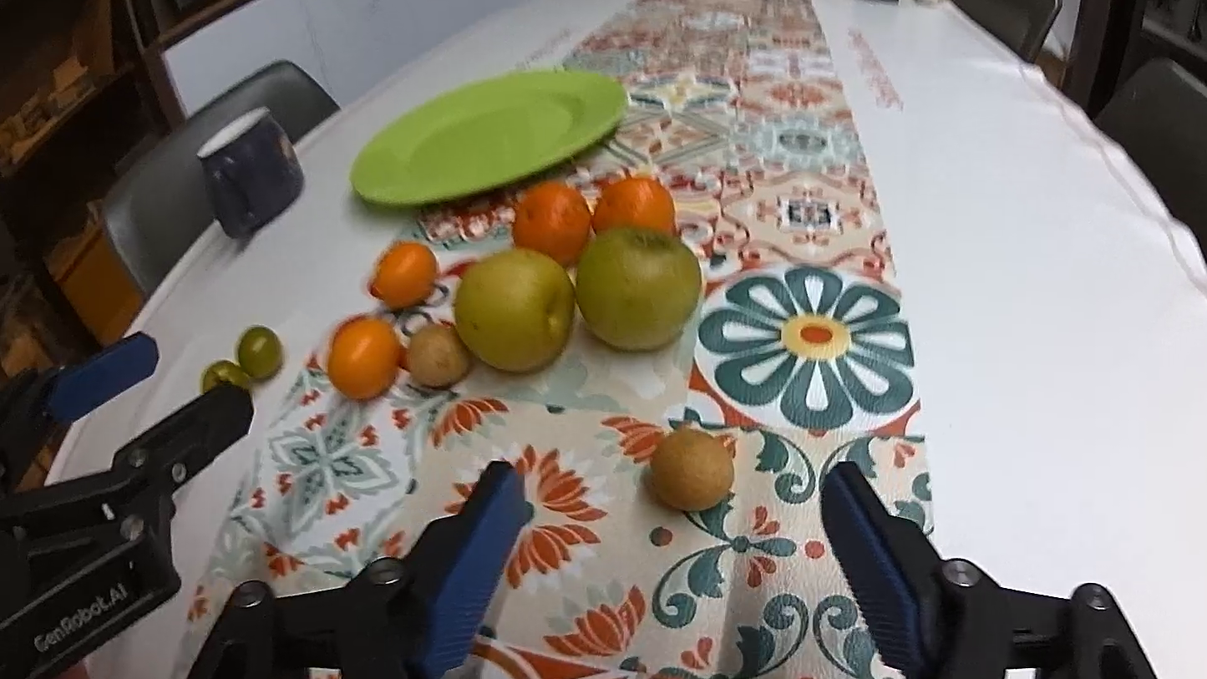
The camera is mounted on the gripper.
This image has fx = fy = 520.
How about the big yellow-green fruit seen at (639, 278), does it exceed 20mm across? yes
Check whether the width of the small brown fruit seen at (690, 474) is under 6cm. yes
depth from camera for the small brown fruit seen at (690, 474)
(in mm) 153mm.
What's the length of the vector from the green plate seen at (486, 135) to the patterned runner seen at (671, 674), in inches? It's about 14.9in.
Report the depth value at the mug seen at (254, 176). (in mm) It's roughly 305mm from the lens.
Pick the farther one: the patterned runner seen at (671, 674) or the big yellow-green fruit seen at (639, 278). The big yellow-green fruit, it's more distant.
